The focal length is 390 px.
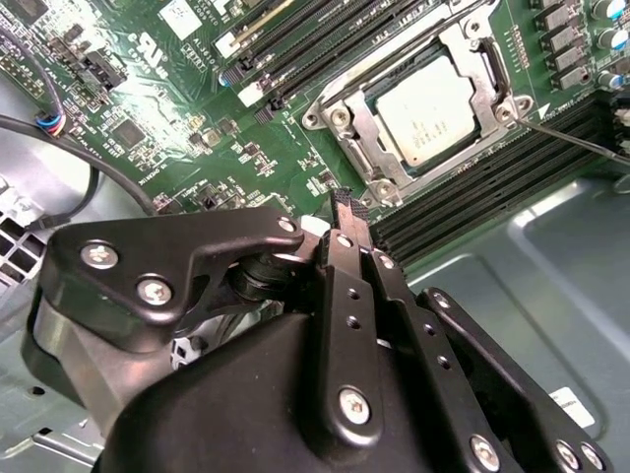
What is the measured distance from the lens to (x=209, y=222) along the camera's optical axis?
99 millimetres

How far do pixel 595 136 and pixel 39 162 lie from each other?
29.1 cm

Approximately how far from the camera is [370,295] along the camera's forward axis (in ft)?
0.33

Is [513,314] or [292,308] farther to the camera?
[513,314]

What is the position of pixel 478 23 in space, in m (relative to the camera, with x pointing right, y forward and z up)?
(0.073, 0.169, 0.092)

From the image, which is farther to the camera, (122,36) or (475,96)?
(475,96)

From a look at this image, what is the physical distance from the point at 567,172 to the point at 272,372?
8.63 inches

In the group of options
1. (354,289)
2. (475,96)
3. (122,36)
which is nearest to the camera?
(354,289)

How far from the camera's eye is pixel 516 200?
0.742 feet

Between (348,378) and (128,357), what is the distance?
0.132 feet

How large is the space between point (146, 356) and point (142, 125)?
140 millimetres

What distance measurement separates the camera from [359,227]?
142 mm

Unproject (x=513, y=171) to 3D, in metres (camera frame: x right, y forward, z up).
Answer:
(0.111, 0.215, 0.034)

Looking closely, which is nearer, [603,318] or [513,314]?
[603,318]

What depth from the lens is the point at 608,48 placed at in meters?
0.18

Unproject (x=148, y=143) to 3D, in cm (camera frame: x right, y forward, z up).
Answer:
(-7.9, 18.5, 4.3)

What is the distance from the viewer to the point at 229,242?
9.7cm

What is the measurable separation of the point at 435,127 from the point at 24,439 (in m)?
0.23

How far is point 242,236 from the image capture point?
0.333ft

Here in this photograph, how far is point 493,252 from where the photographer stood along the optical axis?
227 mm

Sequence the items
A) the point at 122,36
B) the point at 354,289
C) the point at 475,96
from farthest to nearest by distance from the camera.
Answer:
the point at 475,96, the point at 122,36, the point at 354,289

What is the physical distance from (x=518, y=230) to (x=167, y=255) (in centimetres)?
21.3

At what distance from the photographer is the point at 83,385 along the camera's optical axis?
0.07 meters
